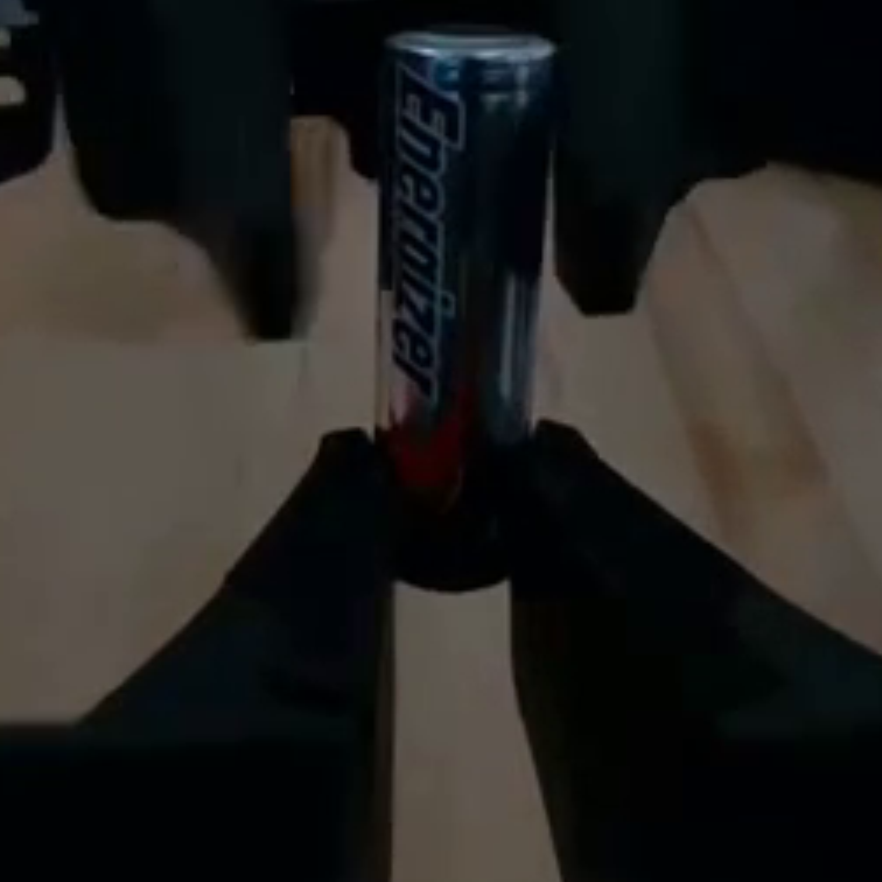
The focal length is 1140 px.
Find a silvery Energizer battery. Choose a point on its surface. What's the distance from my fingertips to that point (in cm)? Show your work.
Where the fingertips would meet: pixel (459, 485), depth ≈ 11.0 cm
Silvery Energizer battery: pixel (467, 124), depth ≈ 9.2 cm
Ahead = object depth - fingertip depth = 9.2 - 11.0 = -1.8 cm
Right of the fingertips ≈ -0.1 cm
Down from the fingertips ≈ -3.2 cm
Straight-line distance = √(ahead² + right² + down²) = √((-1.8)² + (-0.1)² + (-3.2)²) = 3.7 cm
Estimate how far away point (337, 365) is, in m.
0.38
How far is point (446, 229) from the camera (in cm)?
9.4
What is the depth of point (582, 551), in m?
0.08
